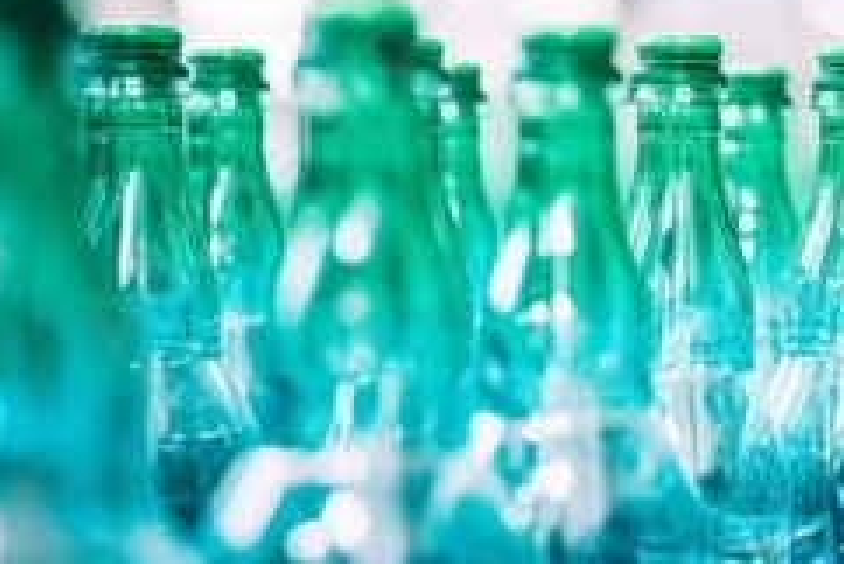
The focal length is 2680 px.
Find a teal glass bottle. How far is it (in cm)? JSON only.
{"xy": [593, 429], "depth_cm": 89.1}
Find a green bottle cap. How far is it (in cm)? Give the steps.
Pixel: (131, 50)
Edges: (78, 50), (176, 54)
Apparent span = √((176 − 78)² + (54 − 50)²) = 98 px
Physical span ≈ 3.2 cm
Distance from the camera = focal length × physical span / apparent span = 2680 × 3.2 / 98 = 87.5 cm
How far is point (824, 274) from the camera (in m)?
1.068
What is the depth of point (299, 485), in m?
0.822
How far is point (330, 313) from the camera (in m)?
0.814
